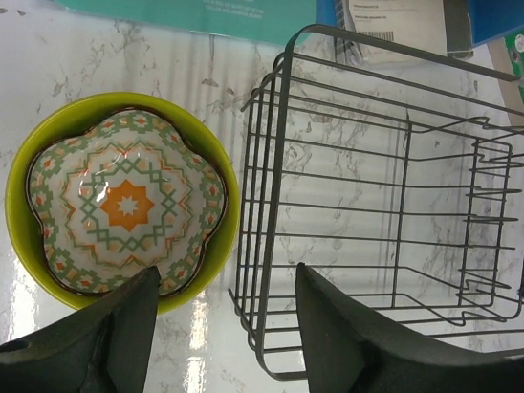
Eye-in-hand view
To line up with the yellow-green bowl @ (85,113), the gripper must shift left.
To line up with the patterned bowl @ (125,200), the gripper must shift left.
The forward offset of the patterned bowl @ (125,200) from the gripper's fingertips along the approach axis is 70 millimetres.
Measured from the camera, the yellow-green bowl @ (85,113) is 188 millimetres away.
